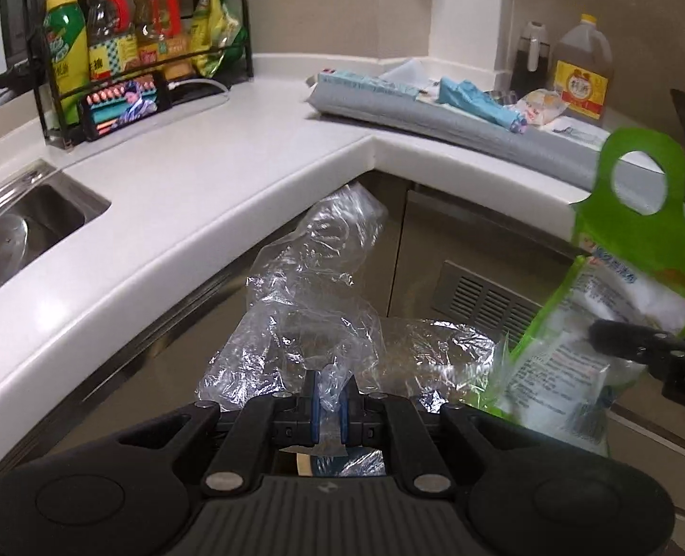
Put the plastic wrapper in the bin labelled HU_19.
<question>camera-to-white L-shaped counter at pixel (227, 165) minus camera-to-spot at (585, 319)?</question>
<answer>4.9 in</answer>
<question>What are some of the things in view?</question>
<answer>Counter, sink, bottles, phone, rack, plastic packaging, gripper, cabinets</answer>
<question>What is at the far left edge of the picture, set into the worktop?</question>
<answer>A metal sink</answer>
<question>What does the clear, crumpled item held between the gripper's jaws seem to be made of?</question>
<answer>Thin clear plastic</answer>
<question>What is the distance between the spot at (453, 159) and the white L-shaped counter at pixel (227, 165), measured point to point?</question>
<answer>8.5 in</answer>
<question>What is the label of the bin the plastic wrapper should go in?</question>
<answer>HU_19</answer>
